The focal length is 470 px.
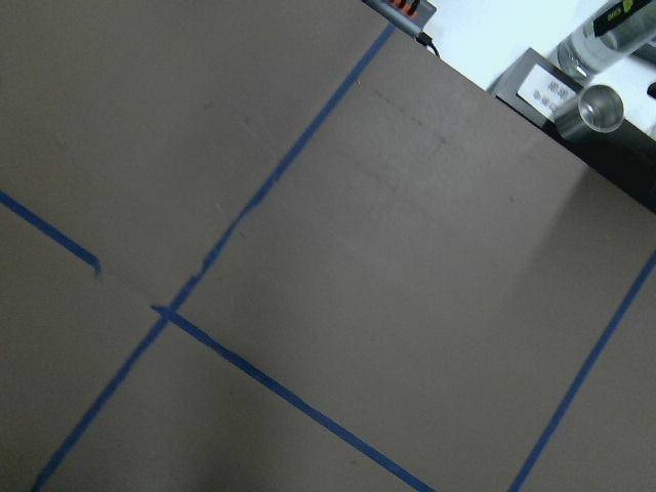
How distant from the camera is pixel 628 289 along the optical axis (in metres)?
0.528

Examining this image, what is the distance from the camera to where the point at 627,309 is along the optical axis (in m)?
0.526

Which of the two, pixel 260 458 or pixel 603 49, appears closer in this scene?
pixel 260 458

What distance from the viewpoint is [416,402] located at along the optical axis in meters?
0.492

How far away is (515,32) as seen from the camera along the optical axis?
0.652 meters

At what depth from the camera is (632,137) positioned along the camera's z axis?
1.842 ft

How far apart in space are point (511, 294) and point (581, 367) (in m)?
0.110

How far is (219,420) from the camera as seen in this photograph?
47.1cm

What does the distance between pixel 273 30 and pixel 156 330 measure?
0.342 metres

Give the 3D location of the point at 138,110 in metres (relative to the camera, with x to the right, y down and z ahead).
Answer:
(-0.198, -0.140, 0.494)

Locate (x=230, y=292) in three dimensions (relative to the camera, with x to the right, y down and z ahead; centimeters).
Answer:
(-10.1, 4.9, 48.5)

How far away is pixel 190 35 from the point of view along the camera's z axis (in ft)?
1.664

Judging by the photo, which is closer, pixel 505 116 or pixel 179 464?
pixel 179 464

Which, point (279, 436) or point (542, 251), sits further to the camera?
point (542, 251)

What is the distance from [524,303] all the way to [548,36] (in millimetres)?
393

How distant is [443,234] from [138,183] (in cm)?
32.4

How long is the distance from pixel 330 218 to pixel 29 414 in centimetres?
35.1

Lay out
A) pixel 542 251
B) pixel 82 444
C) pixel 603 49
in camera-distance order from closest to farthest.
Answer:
pixel 82 444 < pixel 542 251 < pixel 603 49

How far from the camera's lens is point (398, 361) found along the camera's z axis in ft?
1.623

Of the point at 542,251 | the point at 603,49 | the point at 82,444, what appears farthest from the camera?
the point at 603,49

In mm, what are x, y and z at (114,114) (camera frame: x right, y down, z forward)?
(-223, -135, 491)

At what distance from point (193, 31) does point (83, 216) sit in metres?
0.227

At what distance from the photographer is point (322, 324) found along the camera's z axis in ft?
1.610
